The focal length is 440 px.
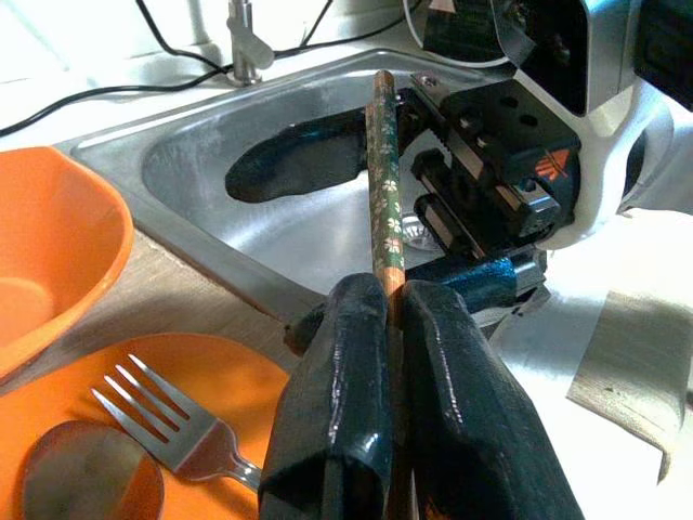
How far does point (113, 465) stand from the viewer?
167 mm

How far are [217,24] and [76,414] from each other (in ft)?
1.65

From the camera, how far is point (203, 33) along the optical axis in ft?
1.73

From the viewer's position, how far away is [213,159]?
481 millimetres

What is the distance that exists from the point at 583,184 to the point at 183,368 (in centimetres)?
18.1

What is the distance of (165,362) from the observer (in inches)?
7.89

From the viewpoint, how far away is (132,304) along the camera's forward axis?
244 millimetres

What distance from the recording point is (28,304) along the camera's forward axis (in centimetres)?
23.8

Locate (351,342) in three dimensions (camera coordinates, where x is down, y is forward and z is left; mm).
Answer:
(13, 69, 0)

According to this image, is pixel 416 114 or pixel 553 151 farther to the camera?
pixel 416 114

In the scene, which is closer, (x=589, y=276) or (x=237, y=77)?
(x=589, y=276)

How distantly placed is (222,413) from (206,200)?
34.6cm

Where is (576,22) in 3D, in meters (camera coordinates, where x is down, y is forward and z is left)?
(-0.063, 0.114, -0.059)

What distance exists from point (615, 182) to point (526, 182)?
31mm

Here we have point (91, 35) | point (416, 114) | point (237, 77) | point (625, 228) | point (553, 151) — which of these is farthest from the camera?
point (237, 77)

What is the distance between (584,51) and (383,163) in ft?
0.20

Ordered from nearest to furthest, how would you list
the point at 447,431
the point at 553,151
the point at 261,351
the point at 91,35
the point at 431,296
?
the point at 447,431
the point at 431,296
the point at 553,151
the point at 261,351
the point at 91,35

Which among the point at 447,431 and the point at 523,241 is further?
the point at 523,241

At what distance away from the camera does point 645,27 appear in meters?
0.11

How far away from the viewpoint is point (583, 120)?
0.14m

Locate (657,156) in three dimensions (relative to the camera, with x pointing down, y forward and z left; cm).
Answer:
(-3.9, 15.9, -11.2)

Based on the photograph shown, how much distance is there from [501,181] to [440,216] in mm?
42

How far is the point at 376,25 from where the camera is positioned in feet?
2.48
